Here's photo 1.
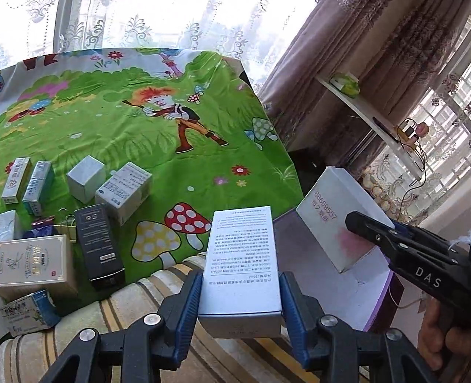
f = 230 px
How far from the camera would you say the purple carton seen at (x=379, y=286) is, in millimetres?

Approx. 385 mm.

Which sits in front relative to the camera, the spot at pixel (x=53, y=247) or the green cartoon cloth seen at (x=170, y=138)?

The spot at pixel (x=53, y=247).

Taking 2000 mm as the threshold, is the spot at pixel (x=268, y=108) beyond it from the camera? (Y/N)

N.

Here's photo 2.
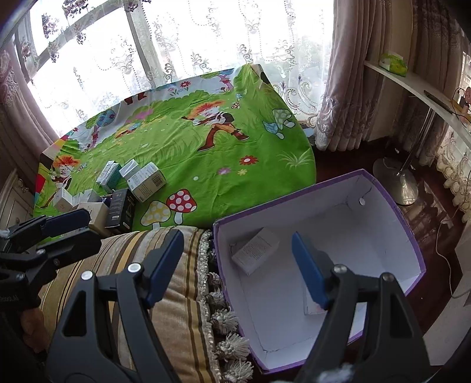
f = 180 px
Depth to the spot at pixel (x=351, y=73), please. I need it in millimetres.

Approx. 625 mm.

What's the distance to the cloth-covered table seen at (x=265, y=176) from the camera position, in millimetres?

Approx. 321 mm.

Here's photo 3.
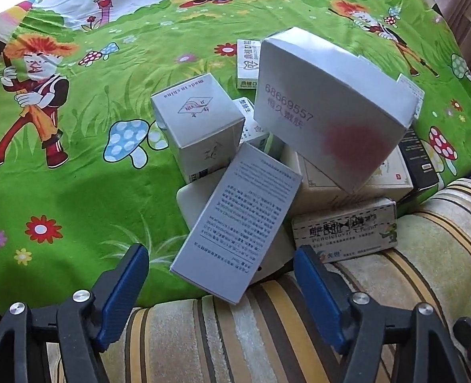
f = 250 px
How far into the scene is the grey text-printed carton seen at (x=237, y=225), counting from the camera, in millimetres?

Approx. 130 mm.

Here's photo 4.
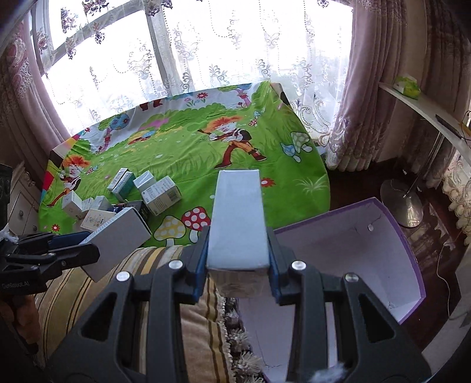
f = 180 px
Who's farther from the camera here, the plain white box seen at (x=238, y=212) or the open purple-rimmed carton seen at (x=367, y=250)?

The open purple-rimmed carton.

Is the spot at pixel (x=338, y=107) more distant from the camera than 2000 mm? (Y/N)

N.

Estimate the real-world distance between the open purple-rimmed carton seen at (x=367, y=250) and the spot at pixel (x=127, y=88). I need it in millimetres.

Approx. 1073 mm.

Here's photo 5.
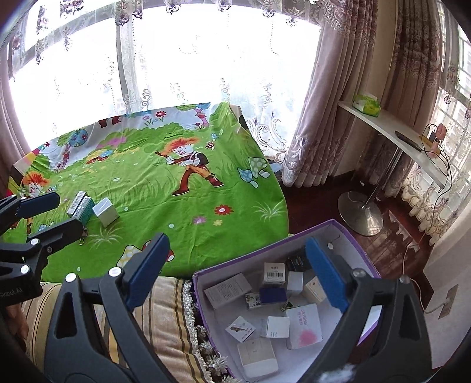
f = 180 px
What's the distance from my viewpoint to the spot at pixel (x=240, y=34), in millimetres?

Approx. 577 mm.

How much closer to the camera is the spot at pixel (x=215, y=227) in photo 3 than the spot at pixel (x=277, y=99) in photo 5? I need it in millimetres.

733 mm.

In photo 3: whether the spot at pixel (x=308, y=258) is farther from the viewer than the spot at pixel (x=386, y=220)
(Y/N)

N.

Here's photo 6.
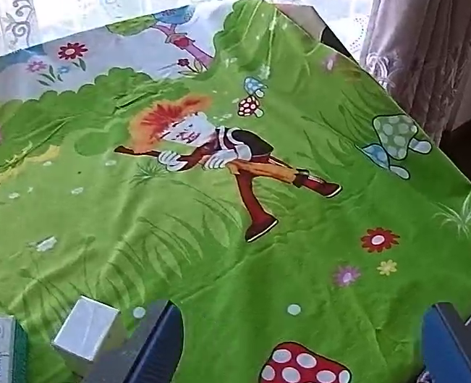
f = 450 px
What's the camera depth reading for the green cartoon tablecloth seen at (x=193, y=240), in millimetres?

Approx. 393 mm.

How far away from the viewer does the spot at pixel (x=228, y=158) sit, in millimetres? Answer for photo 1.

Approx. 417 mm.

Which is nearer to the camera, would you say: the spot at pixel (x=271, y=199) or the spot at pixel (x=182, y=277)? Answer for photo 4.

The spot at pixel (x=182, y=277).

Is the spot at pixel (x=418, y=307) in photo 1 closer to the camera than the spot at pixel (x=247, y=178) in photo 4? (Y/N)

N.

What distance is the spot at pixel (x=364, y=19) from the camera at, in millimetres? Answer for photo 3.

Approx. 359 mm.

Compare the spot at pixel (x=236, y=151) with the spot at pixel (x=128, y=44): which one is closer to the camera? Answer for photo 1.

The spot at pixel (x=236, y=151).

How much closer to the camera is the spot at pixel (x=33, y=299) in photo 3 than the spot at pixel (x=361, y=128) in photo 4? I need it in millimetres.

657 mm.

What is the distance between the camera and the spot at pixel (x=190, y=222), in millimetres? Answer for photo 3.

Approx. 167 mm.

